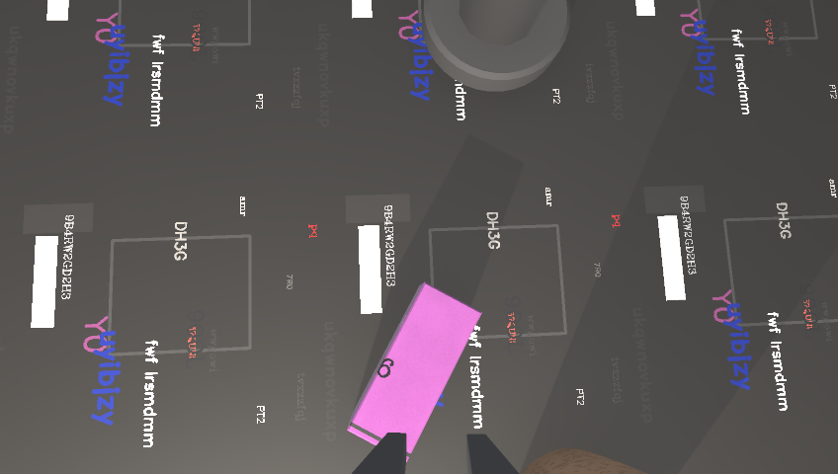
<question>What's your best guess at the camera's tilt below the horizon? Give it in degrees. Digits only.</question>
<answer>82</answer>
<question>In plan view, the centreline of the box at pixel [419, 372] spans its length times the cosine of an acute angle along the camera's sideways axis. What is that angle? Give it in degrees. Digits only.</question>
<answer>62</answer>
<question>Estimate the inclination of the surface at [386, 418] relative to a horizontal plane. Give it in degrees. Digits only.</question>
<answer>0</answer>
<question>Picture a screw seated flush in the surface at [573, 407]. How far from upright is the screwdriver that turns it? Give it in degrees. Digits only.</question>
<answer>0</answer>
